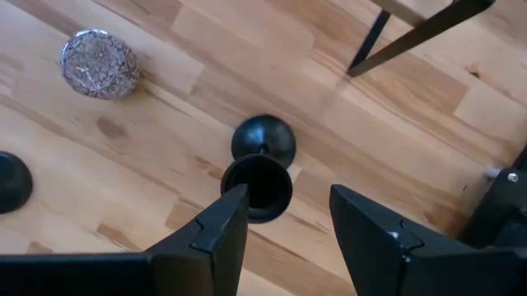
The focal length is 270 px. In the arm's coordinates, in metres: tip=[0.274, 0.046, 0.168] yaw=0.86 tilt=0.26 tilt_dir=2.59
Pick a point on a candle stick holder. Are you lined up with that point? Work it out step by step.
Candle stick holder: pixel (264, 142)
Going straight down, the gripper lands at: (285, 148)
Offset right in the image ≈ -0.022 m
Offset up in the image ≈ 0.007 m
Image right, in the arm's axes = (cos(yaw), sin(yaw)) = (cos(0.86), sin(0.86)) = (0.652, 0.758)
Image up, in the arm's axes = (-sin(yaw), cos(yaw)) = (-0.758, 0.652)
Move = offset right · image right + offset up · image up = -0.022 · (0.652, 0.758) + 0.007 · (-0.758, 0.652) = (-0.020, -0.012) m
New position = tip + move = (0.274, 0.046) + (-0.020, -0.012) = (0.254, 0.034) m
Distance to move = √((-0.020)² + (-0.012)²) = 0.023 m
Lined up (within 0.02 m)? 0.023 ≥ 0.02, so no
